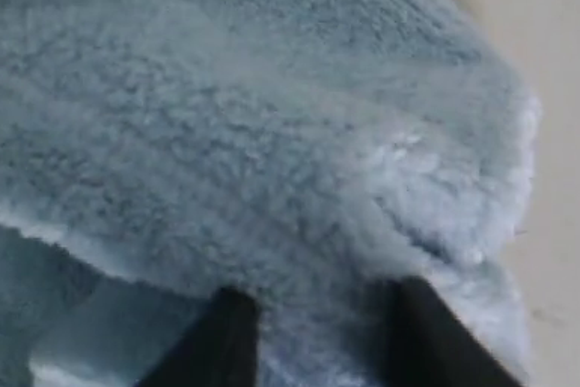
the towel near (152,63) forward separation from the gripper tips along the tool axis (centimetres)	2
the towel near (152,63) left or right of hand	left
